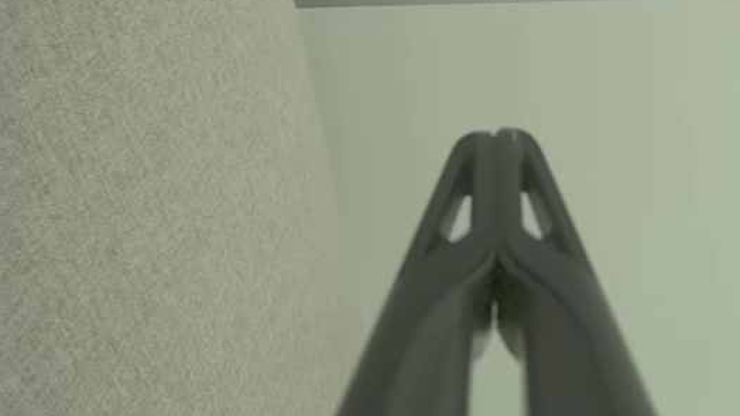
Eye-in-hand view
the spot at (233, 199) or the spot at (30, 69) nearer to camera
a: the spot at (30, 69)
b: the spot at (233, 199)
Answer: a: the spot at (30, 69)
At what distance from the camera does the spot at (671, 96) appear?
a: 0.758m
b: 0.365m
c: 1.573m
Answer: a: 0.758m
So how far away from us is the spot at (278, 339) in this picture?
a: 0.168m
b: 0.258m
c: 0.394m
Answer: c: 0.394m
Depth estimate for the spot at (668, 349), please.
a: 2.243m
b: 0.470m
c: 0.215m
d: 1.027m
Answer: d: 1.027m
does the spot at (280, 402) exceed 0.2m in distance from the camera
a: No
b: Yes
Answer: b: Yes
